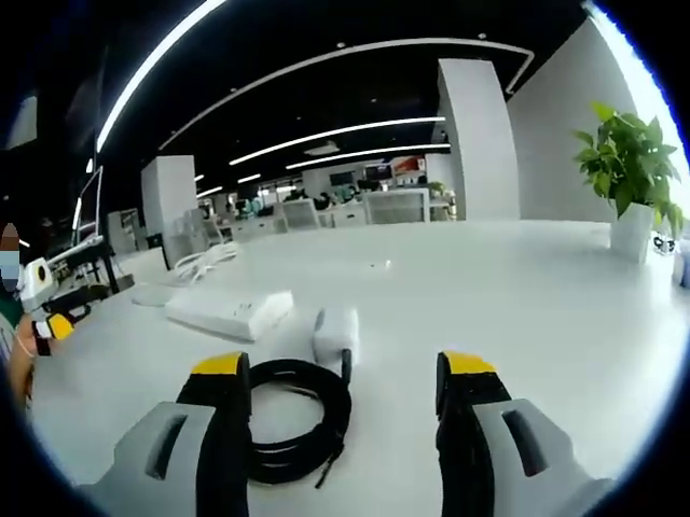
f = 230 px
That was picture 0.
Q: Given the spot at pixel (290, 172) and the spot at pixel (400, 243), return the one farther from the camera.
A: the spot at pixel (290, 172)
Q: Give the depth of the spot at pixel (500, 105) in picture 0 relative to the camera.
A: approximately 1728 millimetres
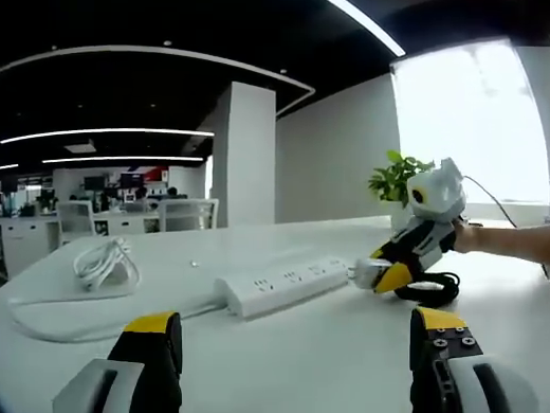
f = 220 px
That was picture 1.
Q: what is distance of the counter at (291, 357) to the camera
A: approximately 157 millimetres
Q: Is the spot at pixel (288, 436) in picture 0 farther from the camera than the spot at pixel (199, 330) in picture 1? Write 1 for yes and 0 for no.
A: 0
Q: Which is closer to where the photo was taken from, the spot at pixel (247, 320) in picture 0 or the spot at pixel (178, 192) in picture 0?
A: the spot at pixel (247, 320) in picture 0
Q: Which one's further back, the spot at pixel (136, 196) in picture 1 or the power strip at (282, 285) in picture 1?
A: the spot at pixel (136, 196) in picture 1
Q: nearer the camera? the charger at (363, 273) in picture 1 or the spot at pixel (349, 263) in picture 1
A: the charger at (363, 273) in picture 1
